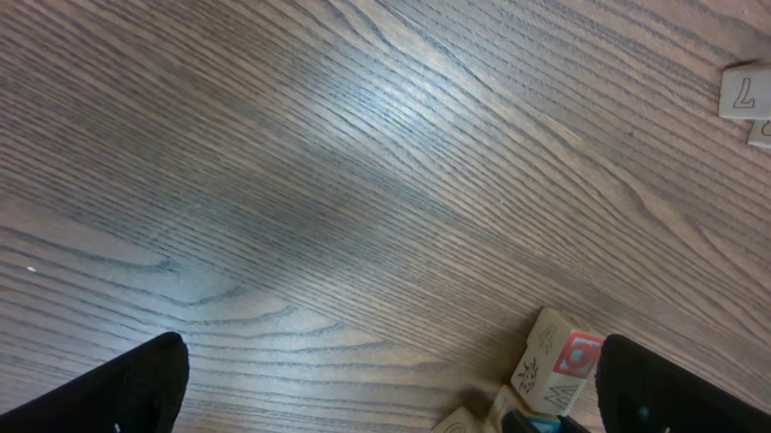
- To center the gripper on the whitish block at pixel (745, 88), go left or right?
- Right.
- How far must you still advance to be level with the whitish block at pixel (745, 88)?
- 17.0 cm.
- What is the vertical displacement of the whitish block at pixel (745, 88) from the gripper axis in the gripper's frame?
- 4.0 cm up.
